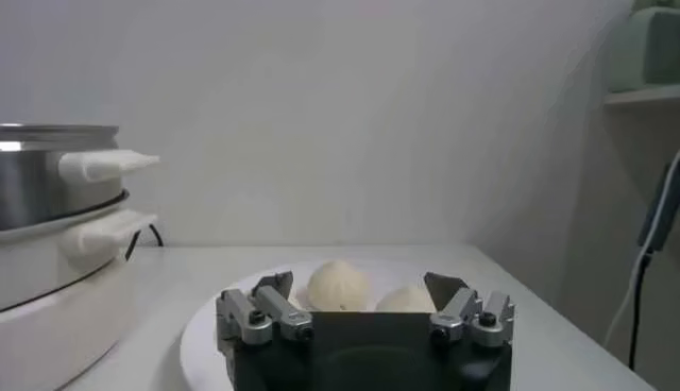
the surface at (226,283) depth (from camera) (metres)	0.474
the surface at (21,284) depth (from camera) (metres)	0.249
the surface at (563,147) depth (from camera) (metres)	0.662
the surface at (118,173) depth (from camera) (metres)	0.290
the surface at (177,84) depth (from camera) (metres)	0.607
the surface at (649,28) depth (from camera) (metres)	0.579
